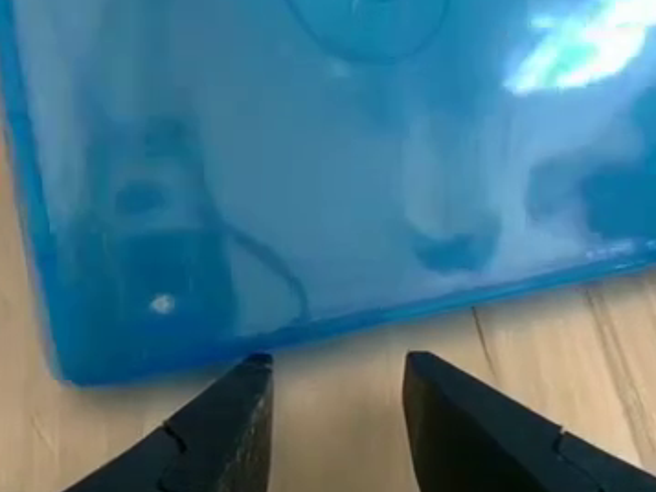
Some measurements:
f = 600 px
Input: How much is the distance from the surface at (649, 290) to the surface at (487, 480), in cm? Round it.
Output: 8
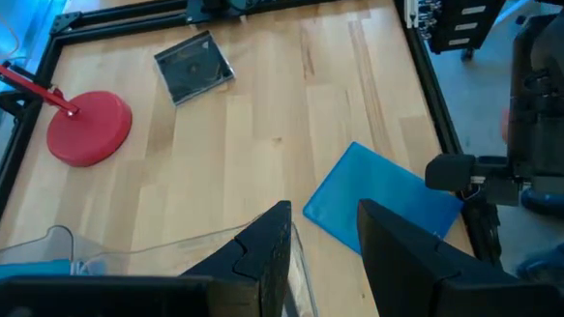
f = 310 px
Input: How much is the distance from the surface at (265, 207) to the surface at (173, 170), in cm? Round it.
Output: 17
